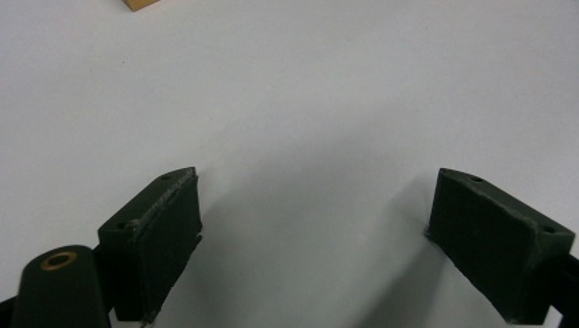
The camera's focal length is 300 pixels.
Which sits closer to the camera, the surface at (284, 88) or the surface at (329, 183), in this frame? The surface at (329, 183)
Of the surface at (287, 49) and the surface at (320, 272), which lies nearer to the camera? The surface at (320, 272)
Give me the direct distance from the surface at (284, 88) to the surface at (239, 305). Roughly 9.1 centimetres
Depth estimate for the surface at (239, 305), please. Roughly 9.7 centimetres
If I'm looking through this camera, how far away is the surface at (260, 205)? Roughly 11.1 centimetres
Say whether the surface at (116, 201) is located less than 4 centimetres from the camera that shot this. No
